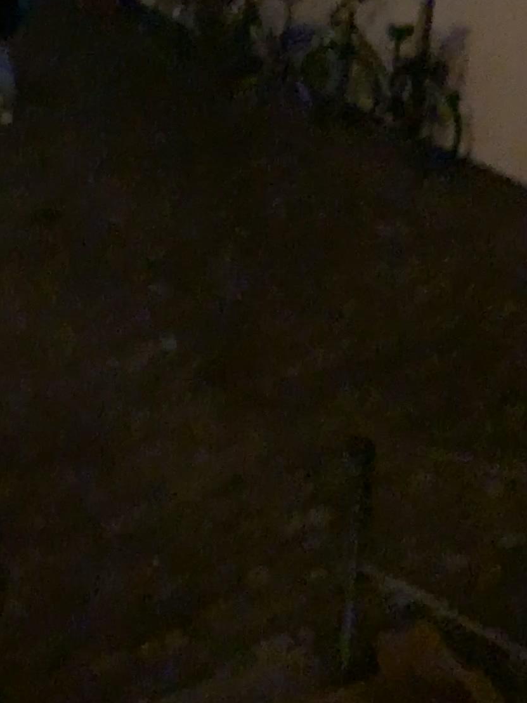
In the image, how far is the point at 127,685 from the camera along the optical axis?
317cm

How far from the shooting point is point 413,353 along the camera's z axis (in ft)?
15.8

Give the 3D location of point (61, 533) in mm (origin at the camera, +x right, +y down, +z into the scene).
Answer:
(-740, 666, 3824)

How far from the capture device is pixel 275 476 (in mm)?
4072

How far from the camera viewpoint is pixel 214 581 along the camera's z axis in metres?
3.60

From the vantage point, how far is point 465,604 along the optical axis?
11.4 ft

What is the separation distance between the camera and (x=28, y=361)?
4827mm

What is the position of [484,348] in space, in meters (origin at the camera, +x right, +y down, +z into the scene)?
(1.05, -0.02, 4.84)

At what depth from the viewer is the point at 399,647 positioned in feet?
9.79

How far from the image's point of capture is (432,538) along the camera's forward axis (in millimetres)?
3732

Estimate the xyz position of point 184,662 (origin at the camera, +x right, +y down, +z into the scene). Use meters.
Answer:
(-0.24, 0.96, 3.25)

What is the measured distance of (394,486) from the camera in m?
3.99
